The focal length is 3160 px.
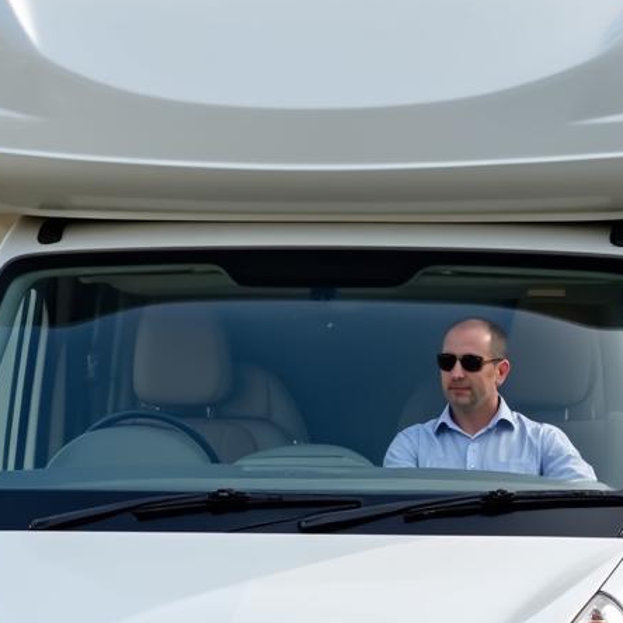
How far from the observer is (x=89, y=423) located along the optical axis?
744 centimetres

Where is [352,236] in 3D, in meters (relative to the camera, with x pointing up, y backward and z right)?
(0.18, -7.53, 0.10)

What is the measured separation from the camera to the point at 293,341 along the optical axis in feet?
24.4

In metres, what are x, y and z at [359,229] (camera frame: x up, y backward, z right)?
(0.20, -7.55, 0.12)

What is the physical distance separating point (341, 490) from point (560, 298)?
0.77 metres

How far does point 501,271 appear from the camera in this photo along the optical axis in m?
7.49

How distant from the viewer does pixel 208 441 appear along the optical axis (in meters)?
7.37

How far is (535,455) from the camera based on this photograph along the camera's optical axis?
7239 mm

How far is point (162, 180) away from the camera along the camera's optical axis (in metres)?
7.47

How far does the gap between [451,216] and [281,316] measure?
0.47 metres

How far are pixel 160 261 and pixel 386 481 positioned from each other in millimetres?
896

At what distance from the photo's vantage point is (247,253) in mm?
7577

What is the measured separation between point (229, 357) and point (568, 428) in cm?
83

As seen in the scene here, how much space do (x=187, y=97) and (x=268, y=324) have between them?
0.57 m

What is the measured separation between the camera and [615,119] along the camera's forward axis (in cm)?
730

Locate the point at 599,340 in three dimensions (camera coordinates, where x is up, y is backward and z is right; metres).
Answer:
(-0.07, -7.41, 0.68)

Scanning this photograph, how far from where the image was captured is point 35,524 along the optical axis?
23.2ft

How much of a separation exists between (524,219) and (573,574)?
109 centimetres
